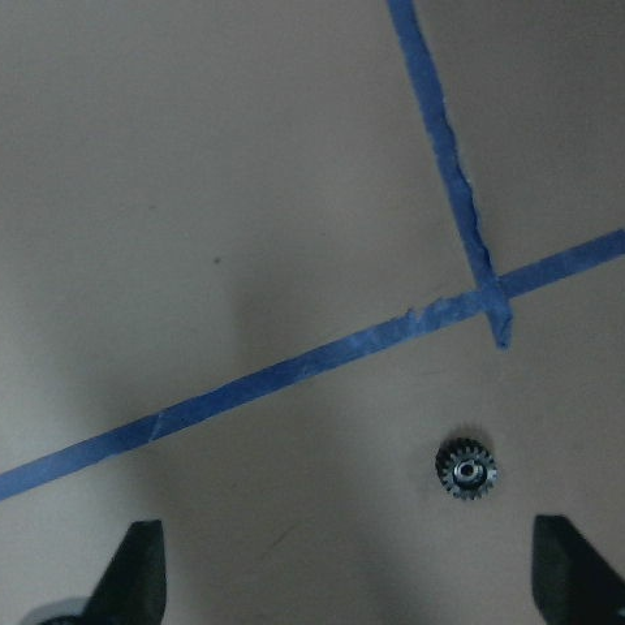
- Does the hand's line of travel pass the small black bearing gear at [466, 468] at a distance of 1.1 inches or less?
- no
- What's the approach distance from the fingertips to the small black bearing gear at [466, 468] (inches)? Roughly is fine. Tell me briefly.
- Close to 3 inches.
